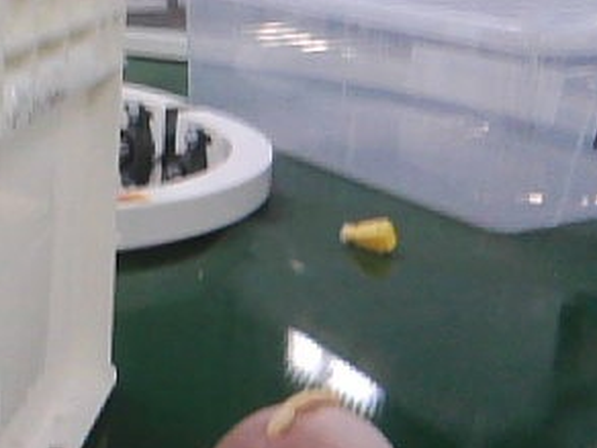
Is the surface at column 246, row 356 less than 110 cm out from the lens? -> Yes
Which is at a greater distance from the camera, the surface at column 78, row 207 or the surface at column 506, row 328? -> The surface at column 506, row 328
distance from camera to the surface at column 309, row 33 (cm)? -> 106.4 cm
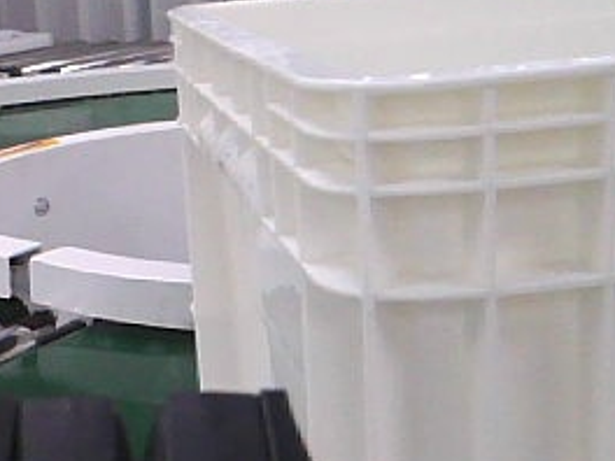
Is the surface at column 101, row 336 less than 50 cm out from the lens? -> No
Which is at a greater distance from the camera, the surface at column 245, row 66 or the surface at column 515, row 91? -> The surface at column 245, row 66
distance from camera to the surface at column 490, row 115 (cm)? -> 25.5 cm
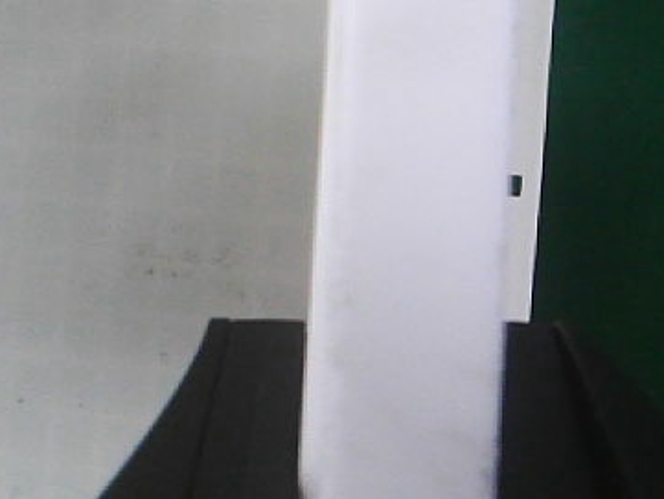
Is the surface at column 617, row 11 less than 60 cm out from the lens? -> Yes
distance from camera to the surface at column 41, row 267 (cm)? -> 34.0 cm
